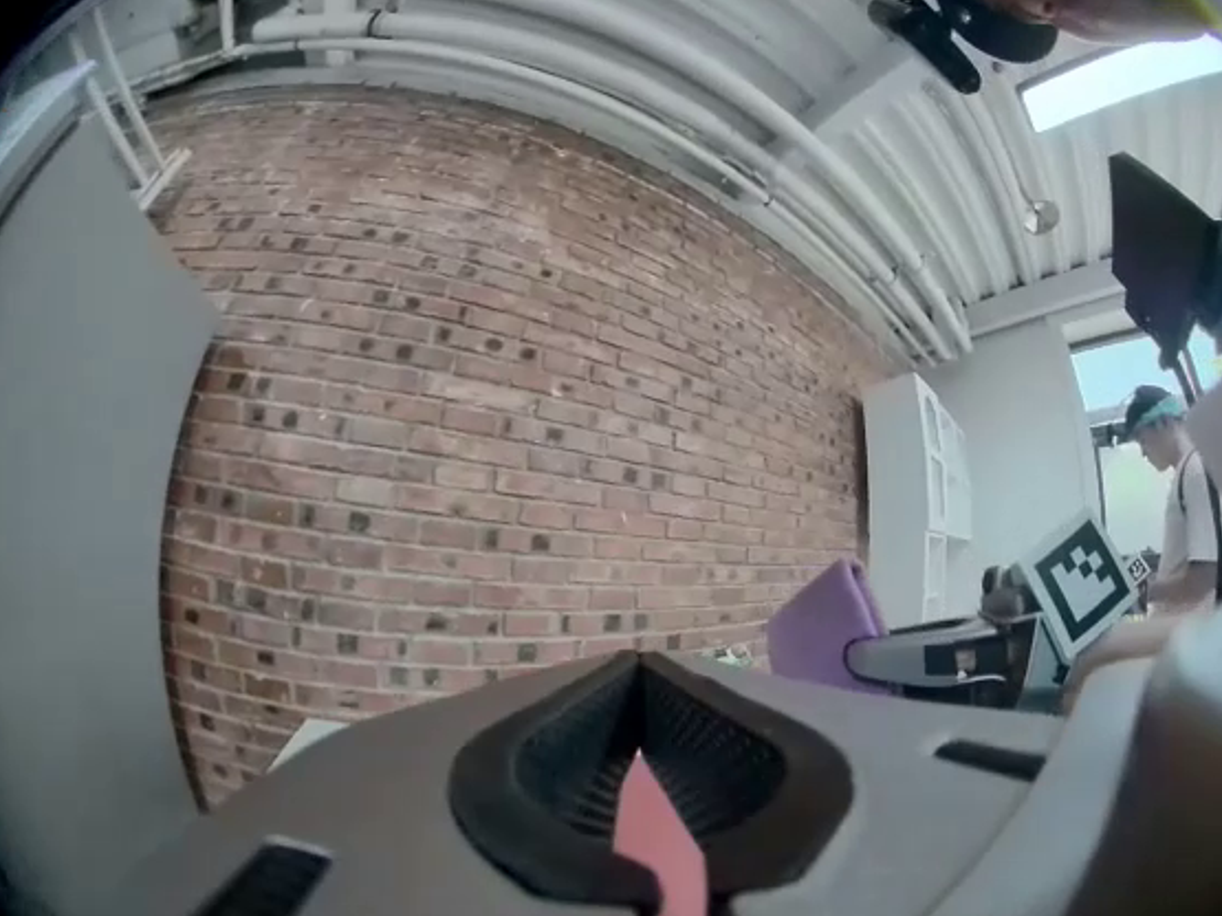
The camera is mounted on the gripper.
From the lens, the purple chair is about 23.1cm away.
